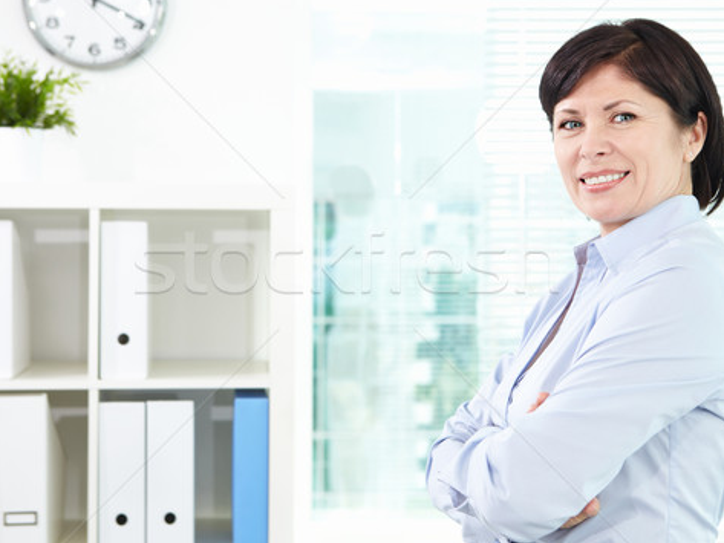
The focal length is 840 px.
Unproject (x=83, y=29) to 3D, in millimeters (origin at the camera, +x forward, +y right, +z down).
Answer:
(1998, -669, -581)

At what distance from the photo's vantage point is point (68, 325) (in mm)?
2029

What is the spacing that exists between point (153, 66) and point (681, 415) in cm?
151

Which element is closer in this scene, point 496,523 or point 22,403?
point 496,523

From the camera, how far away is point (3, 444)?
1.71 meters

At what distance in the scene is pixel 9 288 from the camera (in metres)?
1.71

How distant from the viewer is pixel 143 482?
1.73m

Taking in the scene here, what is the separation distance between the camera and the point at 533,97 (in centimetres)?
217

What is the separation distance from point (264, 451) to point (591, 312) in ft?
2.88

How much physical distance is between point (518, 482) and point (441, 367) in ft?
3.88

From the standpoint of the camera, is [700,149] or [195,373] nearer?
[700,149]

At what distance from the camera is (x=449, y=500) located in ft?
3.93

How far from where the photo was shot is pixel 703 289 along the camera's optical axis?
1.01 m

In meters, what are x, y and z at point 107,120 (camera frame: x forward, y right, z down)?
(2.03, -0.62, -0.37)

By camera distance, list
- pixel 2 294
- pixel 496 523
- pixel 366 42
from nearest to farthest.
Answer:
pixel 496 523
pixel 2 294
pixel 366 42

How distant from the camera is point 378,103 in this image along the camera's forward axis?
2.18m

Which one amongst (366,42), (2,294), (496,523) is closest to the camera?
(496,523)

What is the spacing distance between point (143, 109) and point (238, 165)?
27 centimetres

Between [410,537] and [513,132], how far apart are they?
3.59 feet

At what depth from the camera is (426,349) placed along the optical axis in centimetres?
221

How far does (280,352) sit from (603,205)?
0.81 m

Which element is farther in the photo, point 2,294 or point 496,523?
point 2,294

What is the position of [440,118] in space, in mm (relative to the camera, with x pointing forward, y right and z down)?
(2183, 203, -398)
